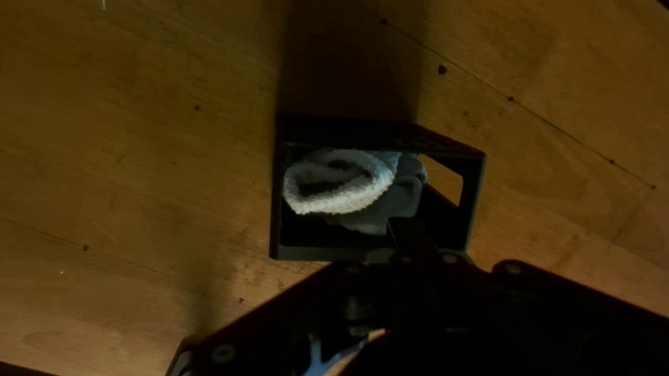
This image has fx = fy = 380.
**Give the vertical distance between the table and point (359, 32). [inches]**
Its height is 0.0 inches.

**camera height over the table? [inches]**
It's 13.9 inches up.

